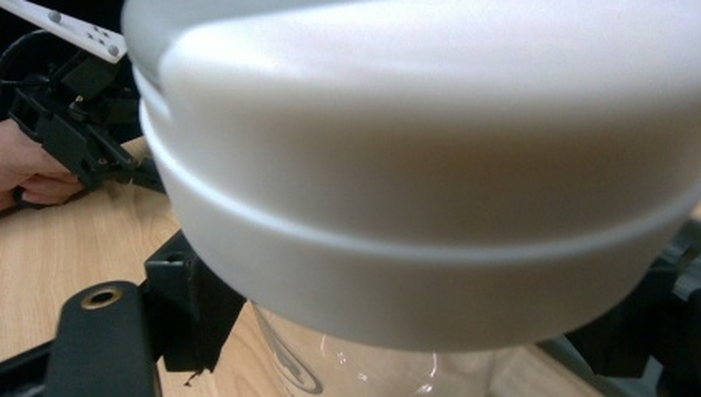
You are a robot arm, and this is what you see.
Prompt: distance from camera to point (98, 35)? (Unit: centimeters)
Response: 24.3

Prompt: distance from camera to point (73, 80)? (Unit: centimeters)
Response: 25.3

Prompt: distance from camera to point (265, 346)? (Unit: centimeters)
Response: 19.7

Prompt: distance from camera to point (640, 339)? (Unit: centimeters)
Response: 7.0

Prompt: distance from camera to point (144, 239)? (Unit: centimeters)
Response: 27.4

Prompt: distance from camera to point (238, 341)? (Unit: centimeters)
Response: 20.1

